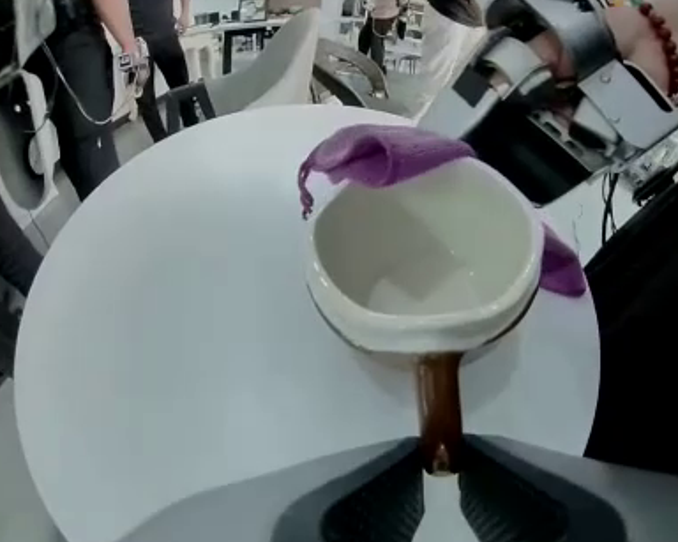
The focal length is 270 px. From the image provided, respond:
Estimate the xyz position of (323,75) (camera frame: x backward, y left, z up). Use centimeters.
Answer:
(-108.1, 11.5, 83.5)

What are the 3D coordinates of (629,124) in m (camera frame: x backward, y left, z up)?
(-0.073, -0.130, 0.082)

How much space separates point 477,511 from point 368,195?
0.145 metres

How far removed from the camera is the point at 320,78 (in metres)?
1.096

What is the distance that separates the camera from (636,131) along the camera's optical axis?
0.072m

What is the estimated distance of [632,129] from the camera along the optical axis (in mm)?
73

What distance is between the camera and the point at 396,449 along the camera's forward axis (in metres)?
0.080

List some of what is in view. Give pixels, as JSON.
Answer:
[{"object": "cream ceramic mug", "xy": [426, 276]}]

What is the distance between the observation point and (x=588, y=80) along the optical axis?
3.12 inches

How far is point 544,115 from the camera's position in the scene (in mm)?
111

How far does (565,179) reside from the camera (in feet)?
0.420

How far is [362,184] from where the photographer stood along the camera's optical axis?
133 millimetres
